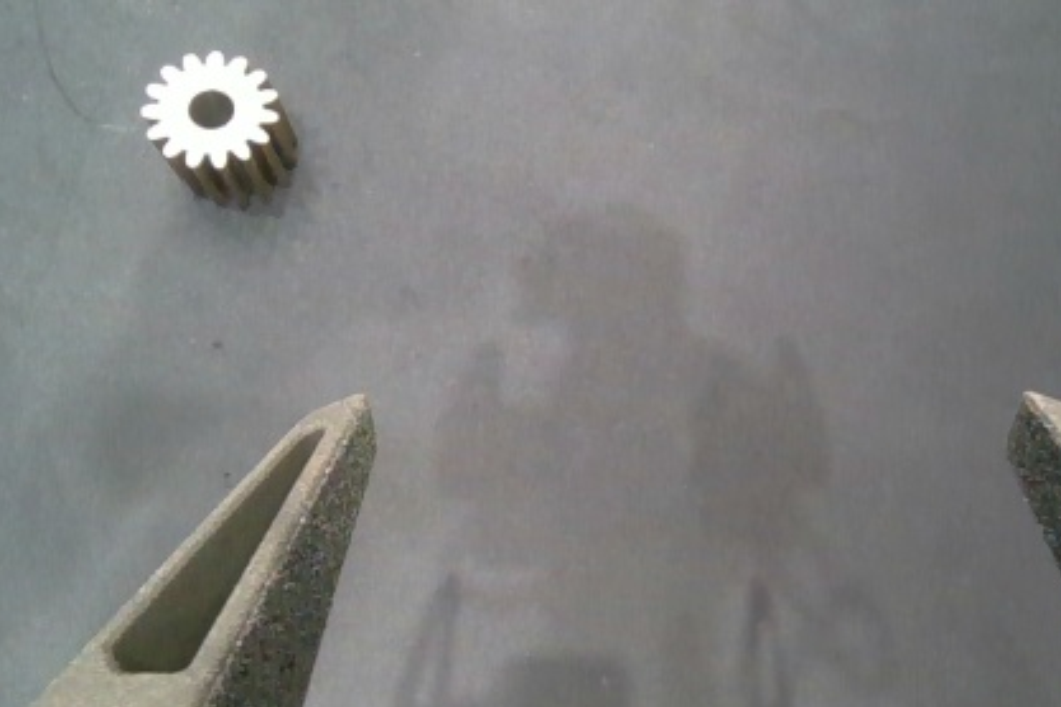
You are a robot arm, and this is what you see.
Measure the width of the gear from the image.
(A) 2 cm
(B) 4 cm
(C) 7 cm
(D) 1 cm

B

